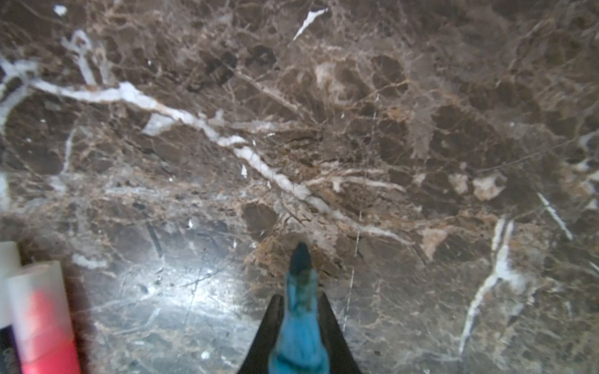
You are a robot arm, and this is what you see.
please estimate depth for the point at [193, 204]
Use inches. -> around 3.8 inches
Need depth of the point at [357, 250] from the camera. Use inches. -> around 4.0 inches
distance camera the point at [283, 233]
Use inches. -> around 3.9 inches
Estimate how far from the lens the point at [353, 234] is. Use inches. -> around 4.0 inches
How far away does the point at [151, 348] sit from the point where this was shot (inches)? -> around 4.0 inches
